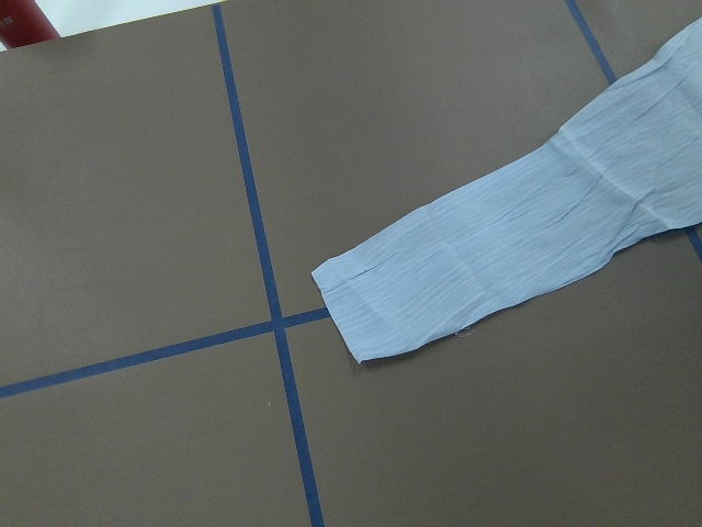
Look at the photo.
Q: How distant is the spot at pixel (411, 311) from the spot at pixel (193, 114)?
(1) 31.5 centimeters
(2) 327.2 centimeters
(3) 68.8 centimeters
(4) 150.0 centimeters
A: (1) 31.5 centimeters
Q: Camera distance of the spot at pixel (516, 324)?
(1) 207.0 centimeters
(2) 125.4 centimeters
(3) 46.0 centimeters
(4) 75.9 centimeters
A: (3) 46.0 centimeters
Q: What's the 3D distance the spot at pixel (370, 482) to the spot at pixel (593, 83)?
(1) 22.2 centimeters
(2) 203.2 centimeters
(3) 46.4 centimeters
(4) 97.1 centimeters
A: (3) 46.4 centimeters
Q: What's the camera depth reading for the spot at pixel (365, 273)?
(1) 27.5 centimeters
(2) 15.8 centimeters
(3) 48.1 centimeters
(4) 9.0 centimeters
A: (3) 48.1 centimeters
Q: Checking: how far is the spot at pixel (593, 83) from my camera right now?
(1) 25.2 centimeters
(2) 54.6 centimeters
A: (2) 54.6 centimeters
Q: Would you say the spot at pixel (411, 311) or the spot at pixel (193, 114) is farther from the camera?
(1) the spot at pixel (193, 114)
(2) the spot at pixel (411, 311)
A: (1) the spot at pixel (193, 114)
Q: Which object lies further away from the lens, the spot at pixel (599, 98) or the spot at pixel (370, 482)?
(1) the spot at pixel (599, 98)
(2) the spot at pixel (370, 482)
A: (1) the spot at pixel (599, 98)
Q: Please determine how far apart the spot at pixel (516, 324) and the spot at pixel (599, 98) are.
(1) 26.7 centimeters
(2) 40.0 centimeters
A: (1) 26.7 centimeters
